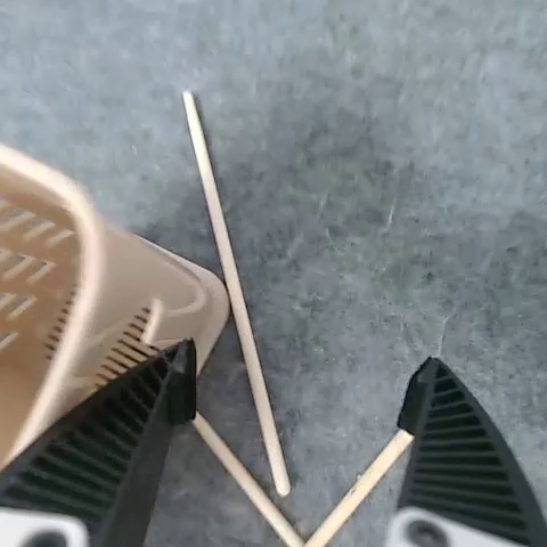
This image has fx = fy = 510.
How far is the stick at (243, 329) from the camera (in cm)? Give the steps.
True size ≈ 20.0 cm
Edge pixels: (186, 91), (284, 495)
Size in pixels = sqrt((284 - 186)^2 + (495 - 91)^2) = 416 px
Distance = focal length * true size / size in pixels = 510 * 20.0 / 416 = 24.5 cm
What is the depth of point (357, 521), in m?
0.21
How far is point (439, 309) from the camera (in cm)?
21.2
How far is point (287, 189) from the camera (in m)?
0.24
